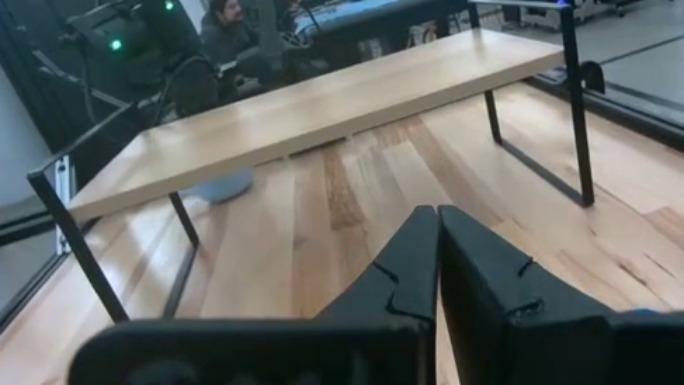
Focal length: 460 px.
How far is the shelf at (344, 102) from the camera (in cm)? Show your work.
True size ≈ 39.7 cm
Endpoints: (86, 186), (535, 40)
Apparent size = √((535 - 86)² + (186 - 40)²) = 472 px
Distance from the camera = focal length · true size / apparent size = 460 · 39.7 / 472 = 38.7 cm
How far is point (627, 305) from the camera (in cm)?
30.2
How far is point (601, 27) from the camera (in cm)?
370.4
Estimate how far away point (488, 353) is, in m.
0.068
